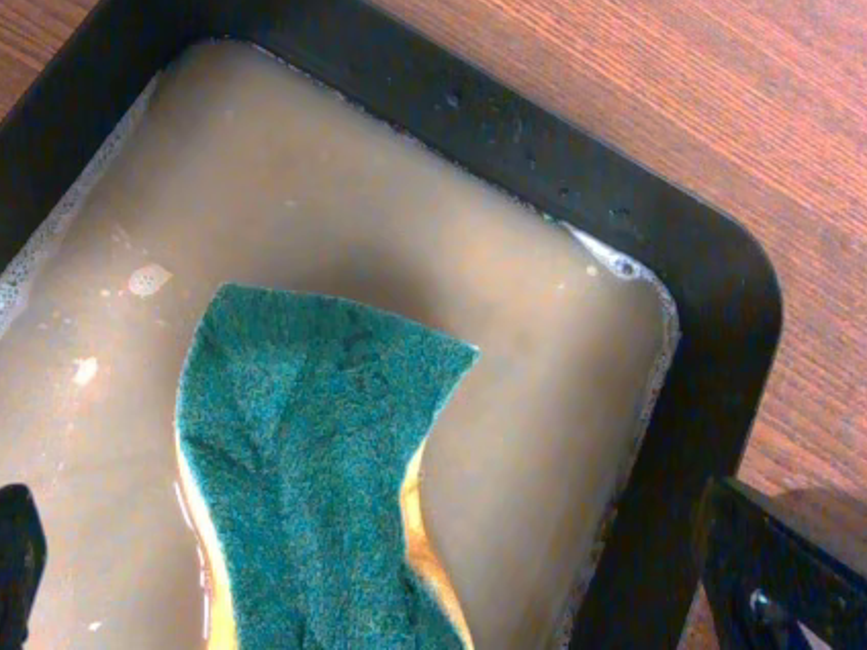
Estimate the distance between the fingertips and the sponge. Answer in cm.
Roughly 6.3cm.

